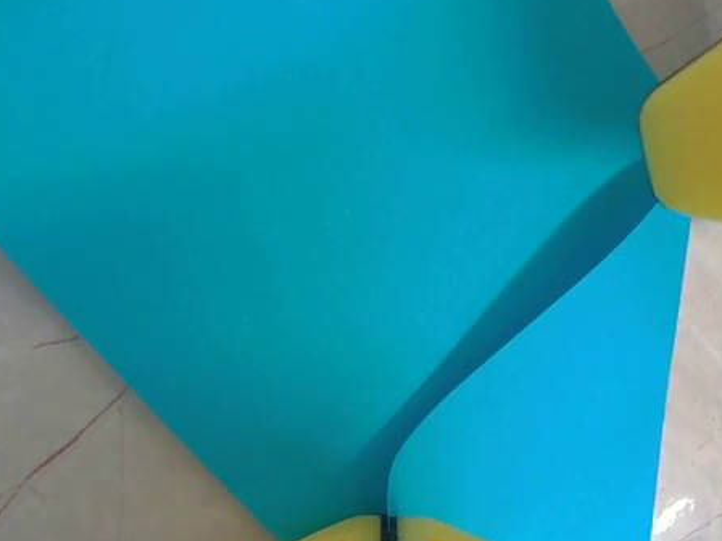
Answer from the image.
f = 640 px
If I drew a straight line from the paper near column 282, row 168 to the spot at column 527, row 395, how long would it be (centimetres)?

Around 5.3 centimeters.

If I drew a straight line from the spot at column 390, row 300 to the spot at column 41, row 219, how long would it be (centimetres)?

Around 4.6 centimeters.

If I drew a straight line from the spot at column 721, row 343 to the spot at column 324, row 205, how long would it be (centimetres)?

Around 8.4 centimeters.

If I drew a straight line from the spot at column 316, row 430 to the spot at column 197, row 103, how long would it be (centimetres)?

Around 4.6 centimeters.

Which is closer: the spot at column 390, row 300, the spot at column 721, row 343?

The spot at column 390, row 300, I think.

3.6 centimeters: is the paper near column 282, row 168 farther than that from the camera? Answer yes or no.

Yes.

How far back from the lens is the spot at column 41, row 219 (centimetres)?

7.5 centimeters, roughly.

